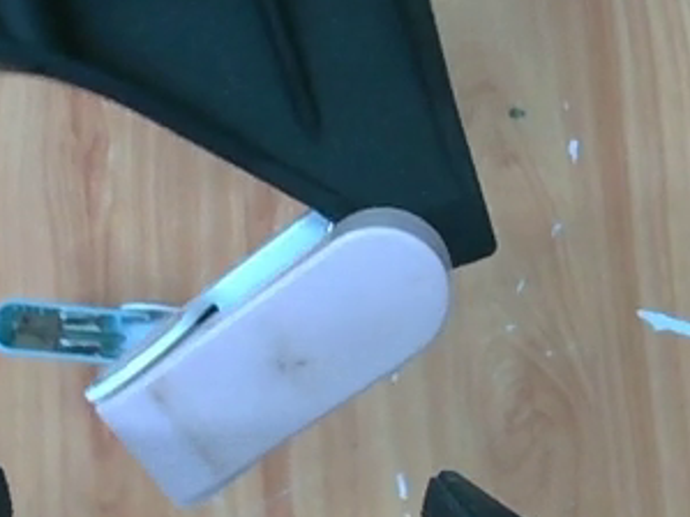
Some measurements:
* **the surface at column 206, row 345–the surface at column 365, row 250 distance (inches):** 1.1
* **distance camera to the surface at column 206, row 345 (inches):** 6.2
* **direct distance the surface at column 35, row 291–the surface at column 303, row 455 (inches):** 7.1
* **the surface at column 365, row 250 camera range (inches):** 6.0
